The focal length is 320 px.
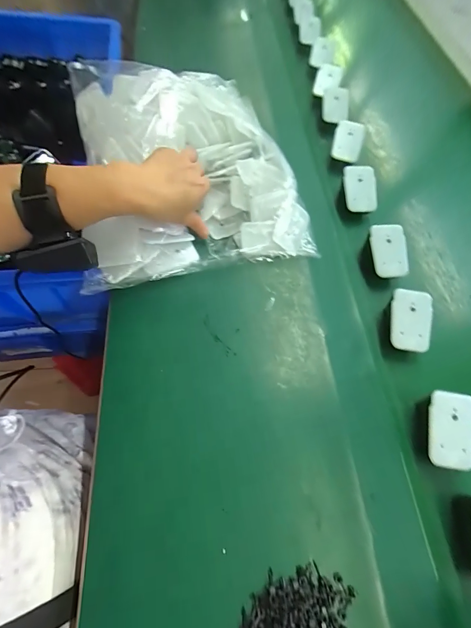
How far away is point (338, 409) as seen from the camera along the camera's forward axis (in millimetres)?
338

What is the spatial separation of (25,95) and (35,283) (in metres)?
0.461

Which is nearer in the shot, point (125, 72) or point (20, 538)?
point (20, 538)

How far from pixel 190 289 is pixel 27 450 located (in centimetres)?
25.2

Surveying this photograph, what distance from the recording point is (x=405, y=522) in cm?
30.1

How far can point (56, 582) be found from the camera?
27.8 centimetres

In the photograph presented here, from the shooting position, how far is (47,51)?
0.552 metres

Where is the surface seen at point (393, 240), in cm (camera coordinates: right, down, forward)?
(19.9, -9.3, 39.7)

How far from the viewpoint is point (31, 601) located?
0.257 meters

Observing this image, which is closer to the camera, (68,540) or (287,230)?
(68,540)

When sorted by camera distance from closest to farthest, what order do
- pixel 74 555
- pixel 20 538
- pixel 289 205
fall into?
pixel 20 538, pixel 74 555, pixel 289 205

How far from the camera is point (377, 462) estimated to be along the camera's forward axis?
32.3cm

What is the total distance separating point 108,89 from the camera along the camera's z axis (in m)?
0.451

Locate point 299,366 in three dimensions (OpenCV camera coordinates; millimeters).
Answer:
(72, 58, 351)

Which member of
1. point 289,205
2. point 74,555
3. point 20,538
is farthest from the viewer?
point 289,205

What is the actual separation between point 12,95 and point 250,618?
2.740 ft

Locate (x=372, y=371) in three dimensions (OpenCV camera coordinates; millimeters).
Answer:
(152, 64, 350)

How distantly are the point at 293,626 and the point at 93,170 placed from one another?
42.0cm

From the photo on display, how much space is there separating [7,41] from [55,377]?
83.8cm

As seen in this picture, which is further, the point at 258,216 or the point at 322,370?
the point at 258,216

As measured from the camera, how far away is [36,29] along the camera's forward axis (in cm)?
51.6

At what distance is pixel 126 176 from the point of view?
0.304 m

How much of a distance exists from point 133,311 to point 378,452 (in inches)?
11.87
